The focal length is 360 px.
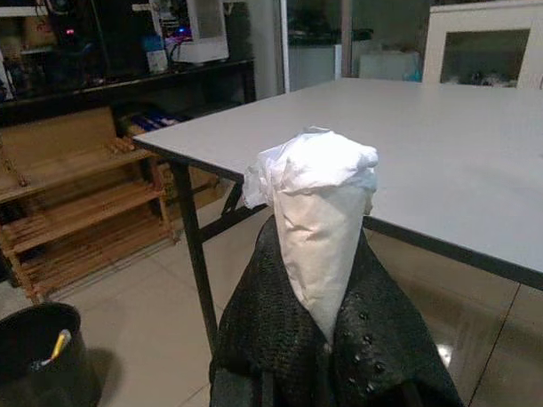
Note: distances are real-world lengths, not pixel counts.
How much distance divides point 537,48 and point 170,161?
1.112 metres

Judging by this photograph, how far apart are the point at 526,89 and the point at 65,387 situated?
1.224 meters

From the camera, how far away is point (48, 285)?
4.188ft

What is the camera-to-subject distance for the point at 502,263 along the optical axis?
28.6 centimetres

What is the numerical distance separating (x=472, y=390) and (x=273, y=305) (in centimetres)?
111.6

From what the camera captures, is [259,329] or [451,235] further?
[451,235]

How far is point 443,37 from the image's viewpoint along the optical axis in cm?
118.9

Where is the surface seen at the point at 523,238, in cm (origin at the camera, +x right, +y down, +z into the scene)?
(21.1, 2.9, 29.7)

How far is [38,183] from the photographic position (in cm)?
114.3

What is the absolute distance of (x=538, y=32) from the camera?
1037 mm

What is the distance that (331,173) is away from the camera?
65 millimetres

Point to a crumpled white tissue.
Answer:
[315, 215]

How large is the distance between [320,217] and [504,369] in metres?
1.188

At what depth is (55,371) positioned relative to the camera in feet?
2.664

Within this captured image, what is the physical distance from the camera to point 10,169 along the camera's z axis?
4.125 ft

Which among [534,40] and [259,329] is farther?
[534,40]

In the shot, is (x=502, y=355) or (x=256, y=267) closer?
(x=256, y=267)

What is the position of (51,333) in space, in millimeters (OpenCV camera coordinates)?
(-575, 340, 942)
